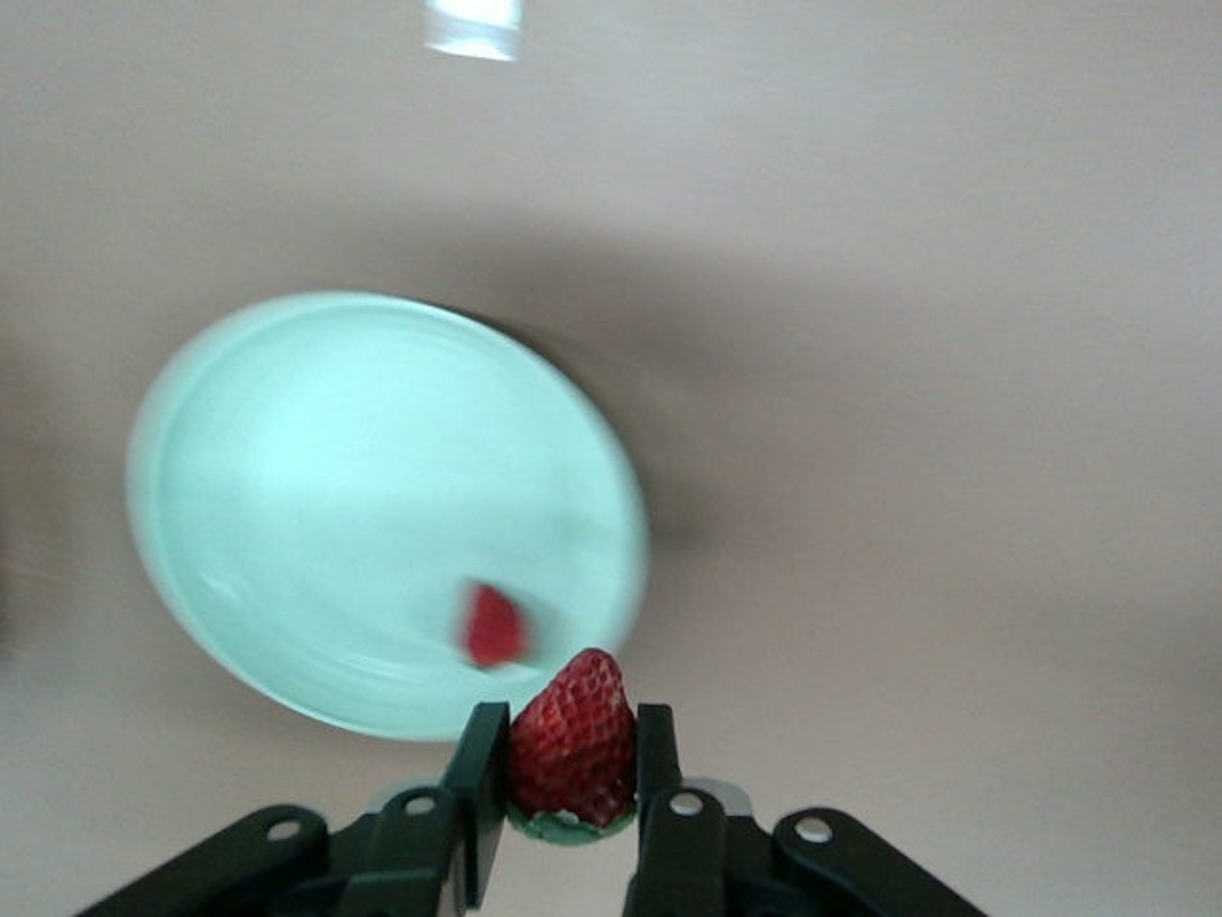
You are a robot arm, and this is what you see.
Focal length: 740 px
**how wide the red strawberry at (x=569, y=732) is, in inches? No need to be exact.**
Approximately 1 inch.

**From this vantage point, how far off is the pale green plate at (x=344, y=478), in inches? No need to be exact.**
Maybe 12 inches.

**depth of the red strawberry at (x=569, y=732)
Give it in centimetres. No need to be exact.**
It's about 14 centimetres away.

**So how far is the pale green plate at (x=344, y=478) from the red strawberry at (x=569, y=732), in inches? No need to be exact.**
Close to 8 inches.

